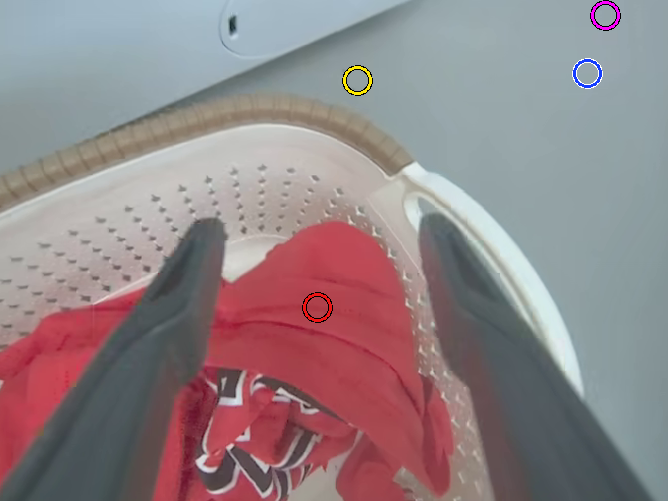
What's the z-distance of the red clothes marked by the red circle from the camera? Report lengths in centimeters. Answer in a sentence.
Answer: The z-distance from the camera to the red clothes marked by the red circle is 22.3 cm.
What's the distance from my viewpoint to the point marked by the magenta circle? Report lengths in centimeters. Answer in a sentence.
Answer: The point marked by the magenta circle appears at a camera distance of 40.0 cm.
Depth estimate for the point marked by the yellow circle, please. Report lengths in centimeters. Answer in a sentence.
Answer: From the look of it, the point marked by the yellow circle is 36.4 cm from the camera.
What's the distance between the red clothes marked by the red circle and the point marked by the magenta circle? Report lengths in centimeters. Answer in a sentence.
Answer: The red clothes marked by the red circle and the point marked by the magenta circle are 36.7 cm apart.
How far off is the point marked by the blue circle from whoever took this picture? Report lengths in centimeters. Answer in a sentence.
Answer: Relative to the camera, the point marked by the blue circle sits at a depth of 39.0 cm.
